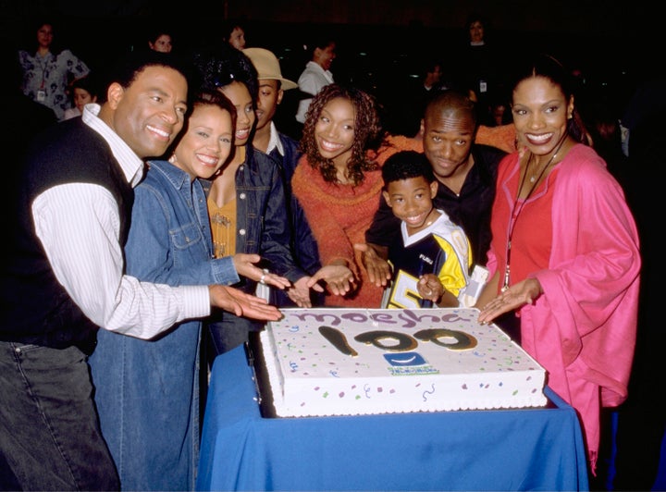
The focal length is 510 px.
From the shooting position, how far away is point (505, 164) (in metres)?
2.39

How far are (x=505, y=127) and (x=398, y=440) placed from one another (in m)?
2.25

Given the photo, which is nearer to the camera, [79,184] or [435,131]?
[79,184]

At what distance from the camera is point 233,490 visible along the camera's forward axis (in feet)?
4.75

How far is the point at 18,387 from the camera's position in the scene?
1.59m

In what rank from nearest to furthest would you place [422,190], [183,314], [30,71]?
[183,314] → [422,190] → [30,71]

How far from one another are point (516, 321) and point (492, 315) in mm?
543

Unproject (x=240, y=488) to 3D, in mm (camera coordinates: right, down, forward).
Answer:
(-259, 684, 1444)

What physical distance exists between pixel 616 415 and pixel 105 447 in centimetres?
243

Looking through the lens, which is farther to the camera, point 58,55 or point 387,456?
point 58,55

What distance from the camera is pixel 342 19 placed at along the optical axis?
30.2 feet

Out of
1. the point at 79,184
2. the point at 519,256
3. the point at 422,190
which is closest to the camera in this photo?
the point at 79,184

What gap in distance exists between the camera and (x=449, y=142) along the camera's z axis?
2.57m

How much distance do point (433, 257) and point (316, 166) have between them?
0.83 metres

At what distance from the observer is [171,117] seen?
1840mm

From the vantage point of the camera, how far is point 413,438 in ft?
4.88

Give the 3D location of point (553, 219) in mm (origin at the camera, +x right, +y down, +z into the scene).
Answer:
(835, -100, 1939)

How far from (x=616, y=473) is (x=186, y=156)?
249cm

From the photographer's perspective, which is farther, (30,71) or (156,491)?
(30,71)

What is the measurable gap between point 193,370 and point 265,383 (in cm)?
58

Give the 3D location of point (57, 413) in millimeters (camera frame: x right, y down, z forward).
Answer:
(-877, 535, 1633)

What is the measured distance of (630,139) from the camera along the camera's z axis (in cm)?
244

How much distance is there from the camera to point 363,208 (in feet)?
8.87
